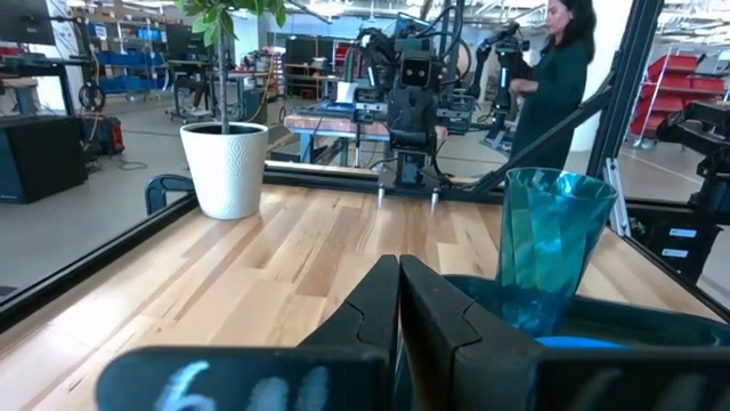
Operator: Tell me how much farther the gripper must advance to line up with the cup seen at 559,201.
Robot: Something like 0.182 metres.
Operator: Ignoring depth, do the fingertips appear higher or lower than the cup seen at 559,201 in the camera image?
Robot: The fingertips are lower in the camera image.
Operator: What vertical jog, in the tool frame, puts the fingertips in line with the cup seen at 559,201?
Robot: Move 0.039 metres down.
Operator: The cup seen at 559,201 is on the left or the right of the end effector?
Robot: Right.
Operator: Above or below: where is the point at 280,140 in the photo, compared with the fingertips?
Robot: The point at 280,140 appears above the fingertips in the photo.
